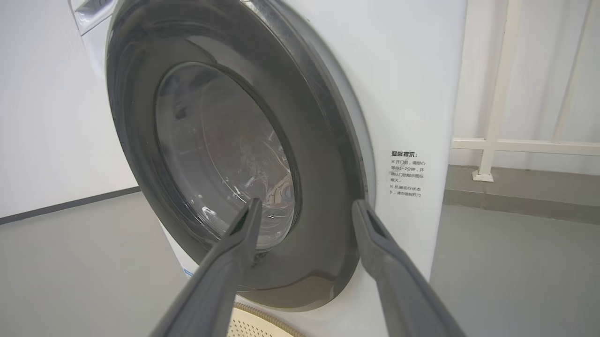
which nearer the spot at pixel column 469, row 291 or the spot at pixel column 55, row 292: The spot at pixel column 469, row 291
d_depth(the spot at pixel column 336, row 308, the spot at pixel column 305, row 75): 162 millimeters
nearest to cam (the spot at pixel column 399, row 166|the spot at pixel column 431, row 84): The spot at pixel column 431, row 84
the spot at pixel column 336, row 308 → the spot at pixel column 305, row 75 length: 333 millimeters
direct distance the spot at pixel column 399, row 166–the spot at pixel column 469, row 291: 581 millimeters
